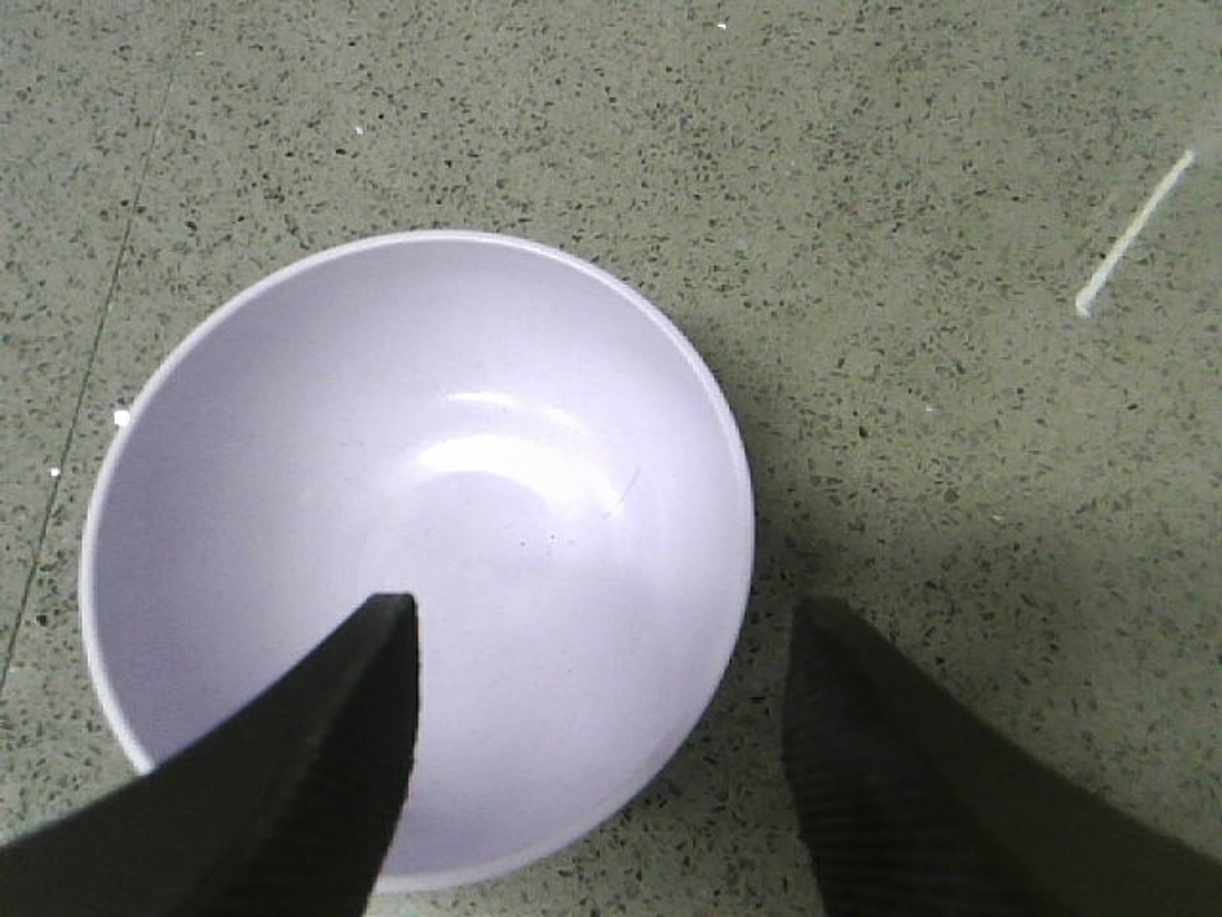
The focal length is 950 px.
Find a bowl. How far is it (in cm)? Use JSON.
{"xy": [451, 419], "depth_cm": 23.9}
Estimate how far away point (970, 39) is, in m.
0.305
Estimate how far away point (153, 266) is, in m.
0.281
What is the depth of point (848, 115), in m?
0.295
